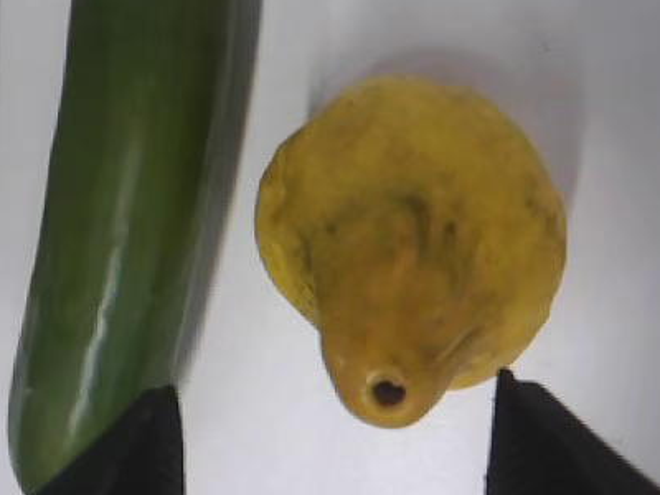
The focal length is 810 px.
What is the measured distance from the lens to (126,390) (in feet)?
0.690

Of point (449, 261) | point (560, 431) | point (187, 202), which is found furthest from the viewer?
point (187, 202)

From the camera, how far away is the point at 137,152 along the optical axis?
0.646 feet

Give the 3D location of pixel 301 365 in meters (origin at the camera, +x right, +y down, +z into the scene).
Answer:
(-0.008, 0.035, 0.237)

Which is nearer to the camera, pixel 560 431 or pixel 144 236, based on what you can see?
pixel 560 431

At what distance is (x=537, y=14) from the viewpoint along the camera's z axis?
206 mm

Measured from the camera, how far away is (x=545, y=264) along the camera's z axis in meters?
0.173

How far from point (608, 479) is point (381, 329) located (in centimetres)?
5.8

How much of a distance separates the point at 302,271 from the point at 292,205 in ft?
0.047

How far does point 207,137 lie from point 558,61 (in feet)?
0.299

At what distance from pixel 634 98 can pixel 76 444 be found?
0.551 ft

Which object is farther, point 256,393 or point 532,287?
point 256,393

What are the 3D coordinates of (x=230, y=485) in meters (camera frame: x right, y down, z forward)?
(-0.031, 0.073, 0.249)

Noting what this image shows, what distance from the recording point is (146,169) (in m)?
0.198

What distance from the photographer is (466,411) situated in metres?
0.227

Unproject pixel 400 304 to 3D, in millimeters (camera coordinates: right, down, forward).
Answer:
(12, 10, 143)

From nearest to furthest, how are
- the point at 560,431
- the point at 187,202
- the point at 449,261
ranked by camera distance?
the point at 560,431
the point at 449,261
the point at 187,202

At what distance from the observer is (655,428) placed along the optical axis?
215 millimetres

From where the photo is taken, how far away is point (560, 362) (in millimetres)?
218

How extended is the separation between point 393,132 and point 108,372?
0.323 feet

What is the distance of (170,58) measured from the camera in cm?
19.5
